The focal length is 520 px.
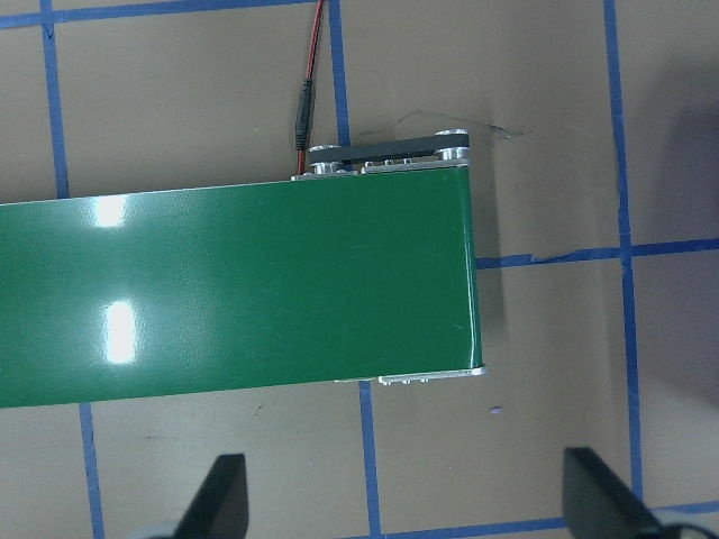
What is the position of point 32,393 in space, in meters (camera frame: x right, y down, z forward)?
(-0.246, 0.094, 0.381)

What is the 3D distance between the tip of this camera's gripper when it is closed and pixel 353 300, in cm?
22.8

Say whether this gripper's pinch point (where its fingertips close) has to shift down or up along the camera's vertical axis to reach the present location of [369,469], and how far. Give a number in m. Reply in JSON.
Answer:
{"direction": "down", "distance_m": 0.120}

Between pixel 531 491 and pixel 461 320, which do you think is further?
pixel 531 491

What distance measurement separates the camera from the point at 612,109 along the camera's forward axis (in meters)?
0.447

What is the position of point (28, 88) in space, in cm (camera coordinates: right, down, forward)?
(-28.5, -15.0, 43.5)

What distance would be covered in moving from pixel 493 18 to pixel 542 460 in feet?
1.274

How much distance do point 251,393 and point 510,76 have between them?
1.160 ft

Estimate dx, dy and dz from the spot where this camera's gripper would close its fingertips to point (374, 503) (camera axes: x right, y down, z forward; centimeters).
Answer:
(-0.3, 15.1, 30.1)

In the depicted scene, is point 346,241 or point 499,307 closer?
point 346,241

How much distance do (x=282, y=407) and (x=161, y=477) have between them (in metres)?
0.124

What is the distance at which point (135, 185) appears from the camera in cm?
44.1

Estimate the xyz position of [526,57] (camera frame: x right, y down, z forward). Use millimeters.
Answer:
(137, -178, 443)

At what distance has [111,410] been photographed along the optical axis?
1.479ft

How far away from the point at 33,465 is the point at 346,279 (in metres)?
0.330

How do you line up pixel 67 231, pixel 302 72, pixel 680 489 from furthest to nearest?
pixel 680 489 > pixel 302 72 > pixel 67 231

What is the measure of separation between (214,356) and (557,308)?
0.291m

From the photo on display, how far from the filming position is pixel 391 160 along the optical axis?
0.392 m

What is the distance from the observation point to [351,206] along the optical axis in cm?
38.0

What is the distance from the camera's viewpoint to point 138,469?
45.4 centimetres

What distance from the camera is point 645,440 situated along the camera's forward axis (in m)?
0.464

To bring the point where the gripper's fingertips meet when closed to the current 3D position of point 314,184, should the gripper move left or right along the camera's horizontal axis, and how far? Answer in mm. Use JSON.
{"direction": "left", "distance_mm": 49}

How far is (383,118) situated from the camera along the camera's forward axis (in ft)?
1.453

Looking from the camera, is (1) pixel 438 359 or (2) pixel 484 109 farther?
(2) pixel 484 109

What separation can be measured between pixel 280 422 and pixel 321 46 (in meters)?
0.326

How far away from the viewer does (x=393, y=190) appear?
1.248 feet

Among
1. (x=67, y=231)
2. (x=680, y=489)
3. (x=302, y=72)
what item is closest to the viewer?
(x=67, y=231)
